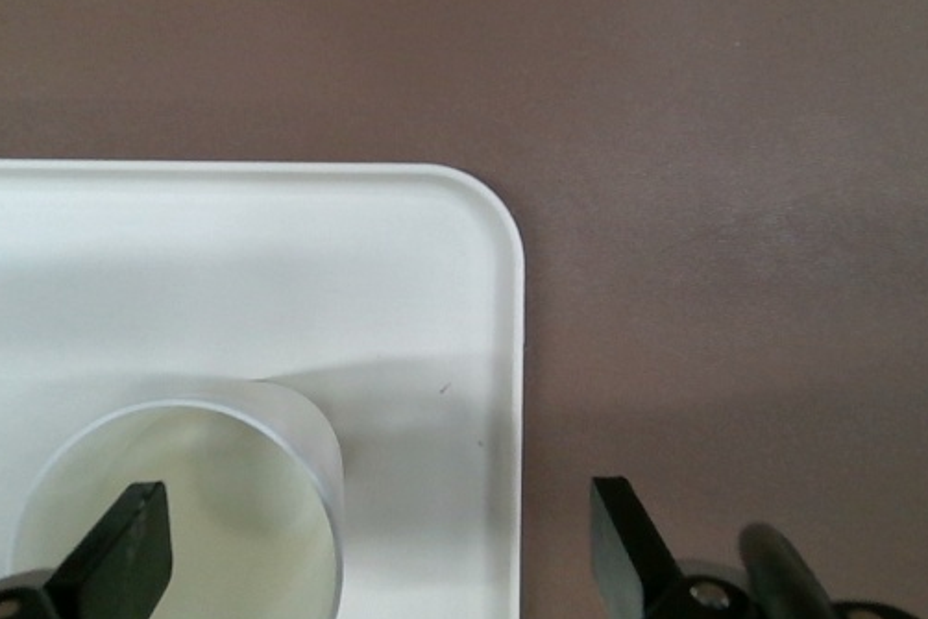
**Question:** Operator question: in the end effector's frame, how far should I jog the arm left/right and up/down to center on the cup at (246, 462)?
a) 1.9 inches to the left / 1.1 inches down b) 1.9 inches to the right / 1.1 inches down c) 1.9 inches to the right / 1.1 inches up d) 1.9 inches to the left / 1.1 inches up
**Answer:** a) 1.9 inches to the left / 1.1 inches down

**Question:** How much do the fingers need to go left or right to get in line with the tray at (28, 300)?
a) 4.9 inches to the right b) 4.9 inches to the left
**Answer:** b) 4.9 inches to the left

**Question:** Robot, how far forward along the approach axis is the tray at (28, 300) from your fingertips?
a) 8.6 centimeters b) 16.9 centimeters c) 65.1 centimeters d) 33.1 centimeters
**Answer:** a) 8.6 centimeters

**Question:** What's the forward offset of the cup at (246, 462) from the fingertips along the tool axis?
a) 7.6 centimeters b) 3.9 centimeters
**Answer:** a) 7.6 centimeters

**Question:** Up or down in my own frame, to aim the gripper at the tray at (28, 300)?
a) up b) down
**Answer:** a) up

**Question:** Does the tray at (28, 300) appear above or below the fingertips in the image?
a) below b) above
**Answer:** b) above

